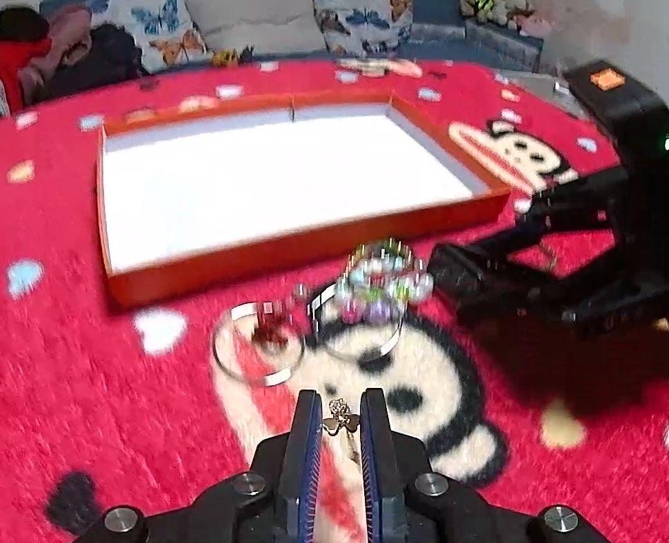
How far away does the surface at x=521, y=344 sit from the point where this was shot (centimeters)? Leave out the unit.
23.9

Say which is more distant from the camera: the surface at x=58, y=499 or the surface at x=21, y=44.
surface at x=21, y=44

Could you work out the distance between the surface at x=379, y=280 and the surface at x=262, y=58 (centimeters)? Leave out the unit.
161.7

How far is the surface at x=21, y=44 located from the surface at x=546, y=17 (centimeters)? Leave out the unit.
243.8

Give me the range from the camera to the surface at x=379, y=280. Give it in centimeters. Leave out the unit.
26.1

how far is it the surface at x=58, y=499 to the surface at x=61, y=424
Give it in centimeters. Leave out the unit.
4.0

